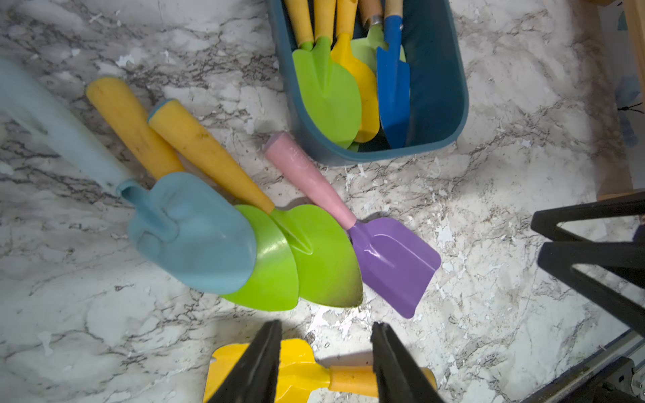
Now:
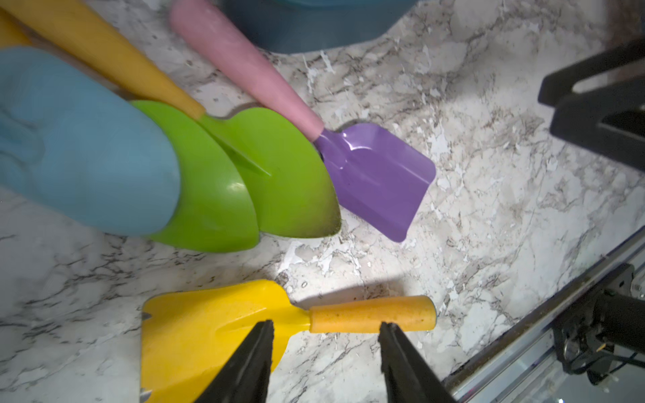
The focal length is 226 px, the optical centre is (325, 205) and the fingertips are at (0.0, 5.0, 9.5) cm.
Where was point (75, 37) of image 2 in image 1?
[210, 164]
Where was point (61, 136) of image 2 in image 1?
[192, 228]
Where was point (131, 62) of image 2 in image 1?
[238, 179]
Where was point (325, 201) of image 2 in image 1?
[351, 279]
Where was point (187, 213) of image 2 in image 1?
[252, 281]
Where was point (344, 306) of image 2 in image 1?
[358, 368]
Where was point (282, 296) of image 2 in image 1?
[309, 354]
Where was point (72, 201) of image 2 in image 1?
[185, 269]
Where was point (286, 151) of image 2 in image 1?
[326, 237]
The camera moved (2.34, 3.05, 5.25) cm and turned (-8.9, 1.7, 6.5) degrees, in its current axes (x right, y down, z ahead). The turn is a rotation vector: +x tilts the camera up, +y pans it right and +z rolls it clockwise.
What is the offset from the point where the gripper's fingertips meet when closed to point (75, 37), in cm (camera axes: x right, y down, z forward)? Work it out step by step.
Match in image 1: (210, 164)
Lens distortion: small
Without the rotation = (210, 164) rotated by (8.9, -1.7, -6.5) degrees = (191, 140)
Shift in x = 191 - 75 = 116 px
Pixels from centre = 191 - 325 = -134 px
Depth = (focal length * move right - pixels from centre * move ahead) / shift = (226 * 2.34 - (-134) * 5.25) / 116 = (528.84 - (-703.5)) / 116 = 1232.34 / 116 = 10.6 cm
Right of the camera ~ -11.7 cm
Down from the camera ~ -7.4 cm
Offset = (right, down, depth) - fingertips = (-11.7, -7.4, 10.6) - (0.0, 5.0, 9.5) = (-11.7, -12.4, 1.1) cm
If I closed now, would that point be between the fingertips? no
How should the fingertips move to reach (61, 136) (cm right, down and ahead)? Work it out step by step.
Match in image 1: (192, 228)
Lens distortion: small
Without the rotation = (192, 228) rotated by (8.9, -1.7, -6.5) degrees = (186, 208)
Shift in x = 186 - 61 = 125 px
Pixels from centre = 186 - 325 = -139 px
Depth = (focal length * move right - pixels from centre * move ahead) / shift = (226 * 2.34 - (-139) * 5.25) / 125 = (528.84 - (-729.75)) / 125 = 1258.59 / 125 = 10.1 cm
Right of the camera ~ -11.8 cm
Down from the camera ~ -2.9 cm
Offset = (right, down, depth) - fingertips = (-11.8, -2.9, 10.1) - (0.0, 5.0, 9.5) = (-11.8, -7.9, 0.6) cm
If I closed now, would that point be between the fingertips? no
